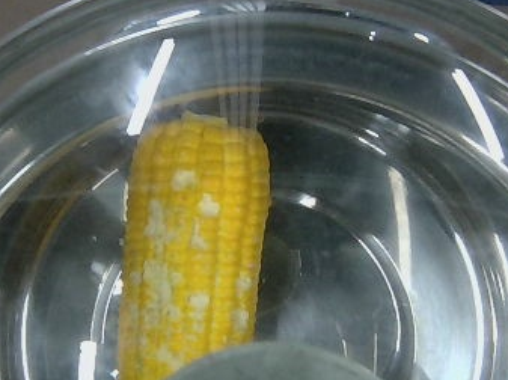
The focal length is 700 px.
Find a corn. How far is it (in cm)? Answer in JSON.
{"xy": [196, 208], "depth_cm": 22.9}
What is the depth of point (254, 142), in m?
0.234
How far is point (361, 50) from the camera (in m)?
0.202
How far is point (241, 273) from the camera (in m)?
0.240
